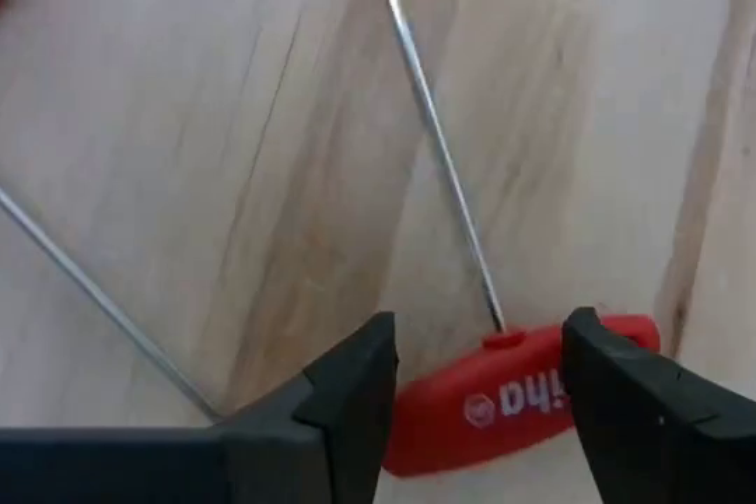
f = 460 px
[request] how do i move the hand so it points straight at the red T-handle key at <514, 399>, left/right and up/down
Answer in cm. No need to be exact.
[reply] Adjust 1 centimetre to the right and 1 centimetre down.
